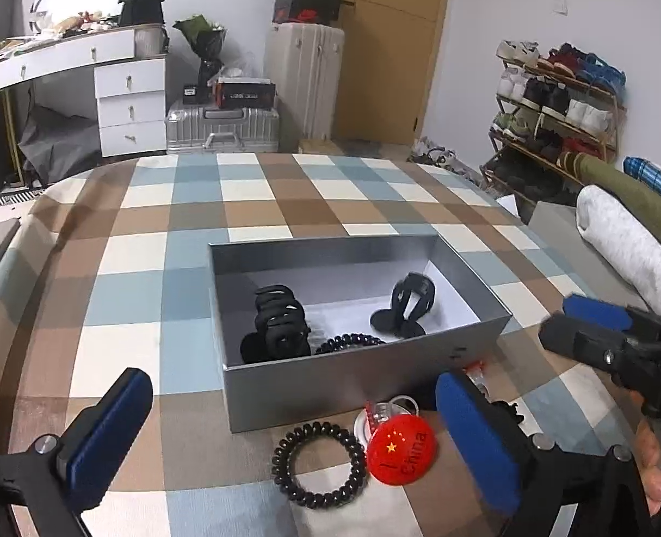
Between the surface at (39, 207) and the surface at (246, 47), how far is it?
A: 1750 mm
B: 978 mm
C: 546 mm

A

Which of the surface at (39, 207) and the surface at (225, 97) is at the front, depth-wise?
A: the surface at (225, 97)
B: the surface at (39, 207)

B

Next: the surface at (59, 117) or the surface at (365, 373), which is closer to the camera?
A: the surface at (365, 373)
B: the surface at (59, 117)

A

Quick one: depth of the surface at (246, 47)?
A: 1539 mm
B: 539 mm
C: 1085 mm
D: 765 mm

A

